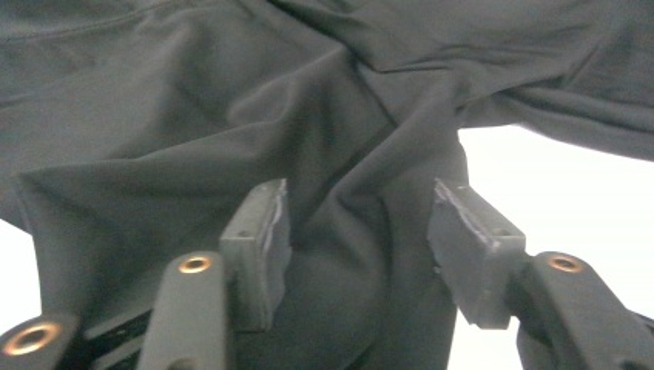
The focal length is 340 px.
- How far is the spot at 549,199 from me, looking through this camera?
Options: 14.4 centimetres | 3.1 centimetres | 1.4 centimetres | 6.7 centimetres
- 14.4 centimetres
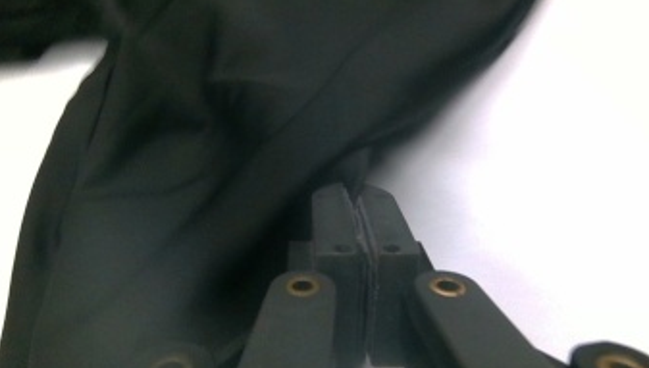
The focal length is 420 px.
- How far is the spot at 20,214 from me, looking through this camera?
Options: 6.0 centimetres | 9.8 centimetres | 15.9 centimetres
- 15.9 centimetres
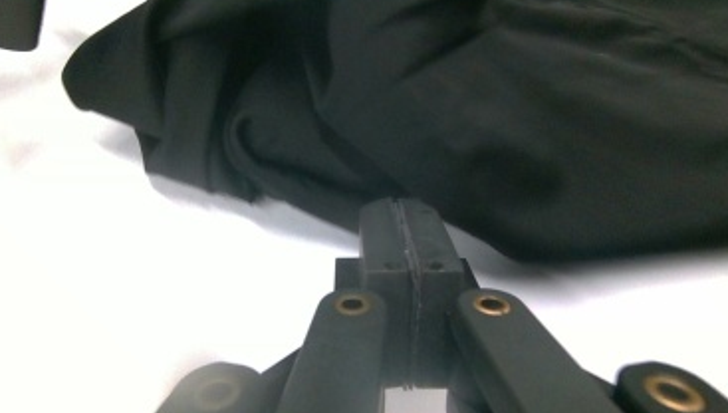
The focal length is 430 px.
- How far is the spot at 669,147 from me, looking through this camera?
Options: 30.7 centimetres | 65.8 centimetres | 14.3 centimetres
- 14.3 centimetres
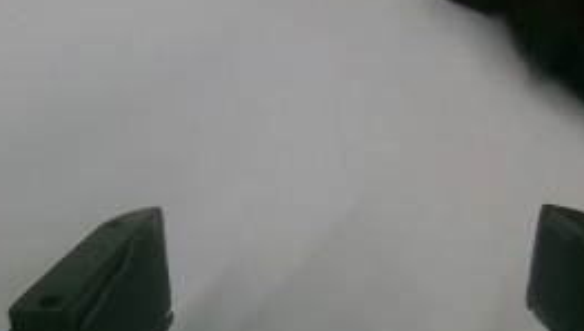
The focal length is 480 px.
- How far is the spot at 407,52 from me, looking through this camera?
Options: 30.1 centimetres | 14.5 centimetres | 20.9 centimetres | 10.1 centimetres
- 20.9 centimetres
